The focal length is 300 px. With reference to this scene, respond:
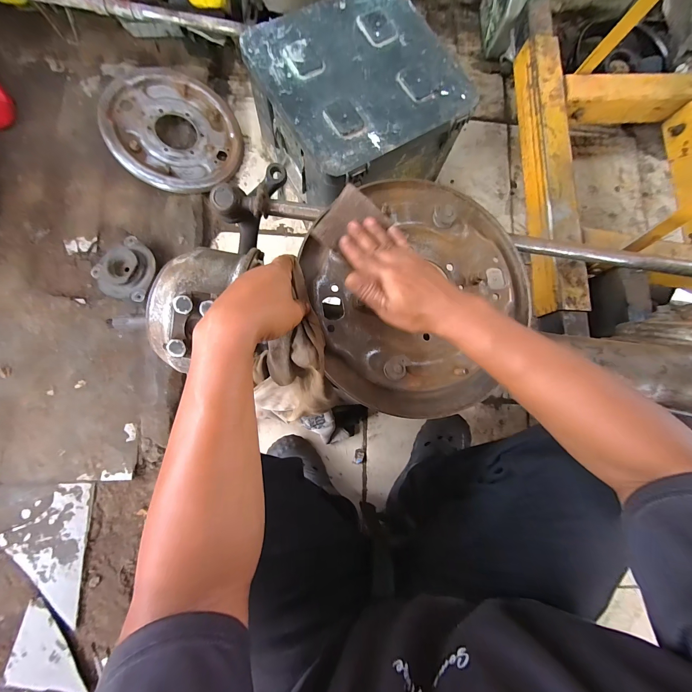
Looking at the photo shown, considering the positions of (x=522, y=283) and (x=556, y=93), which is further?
(x=556, y=93)

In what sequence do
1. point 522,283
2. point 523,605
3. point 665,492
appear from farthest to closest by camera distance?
1. point 522,283
2. point 523,605
3. point 665,492

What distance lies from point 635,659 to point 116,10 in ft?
4.017

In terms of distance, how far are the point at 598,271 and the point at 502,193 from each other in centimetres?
32.6

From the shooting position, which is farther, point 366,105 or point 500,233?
point 366,105

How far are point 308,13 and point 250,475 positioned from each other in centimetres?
83.4

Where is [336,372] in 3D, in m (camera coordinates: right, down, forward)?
(-0.012, 0.032, 0.357)

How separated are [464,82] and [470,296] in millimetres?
577

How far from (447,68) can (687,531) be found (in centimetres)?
79.7

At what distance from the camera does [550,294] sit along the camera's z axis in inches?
24.79

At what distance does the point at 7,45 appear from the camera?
2.335 feet

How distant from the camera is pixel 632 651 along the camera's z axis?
0.182 meters

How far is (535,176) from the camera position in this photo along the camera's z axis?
2.223 feet

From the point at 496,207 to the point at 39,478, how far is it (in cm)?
125.2

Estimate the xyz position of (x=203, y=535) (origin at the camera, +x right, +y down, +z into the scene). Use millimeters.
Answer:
(-100, 133, 208)

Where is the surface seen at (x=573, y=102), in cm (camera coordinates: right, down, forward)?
(52.3, -56.1, 68.3)

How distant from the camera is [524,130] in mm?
710

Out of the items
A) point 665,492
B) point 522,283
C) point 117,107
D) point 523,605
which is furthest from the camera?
point 117,107

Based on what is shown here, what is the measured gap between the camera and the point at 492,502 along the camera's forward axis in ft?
1.168

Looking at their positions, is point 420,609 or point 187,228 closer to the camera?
point 420,609

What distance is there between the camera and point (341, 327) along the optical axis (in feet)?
1.173

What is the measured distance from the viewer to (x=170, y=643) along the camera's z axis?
179 millimetres

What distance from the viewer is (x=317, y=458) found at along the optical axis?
64.0 centimetres
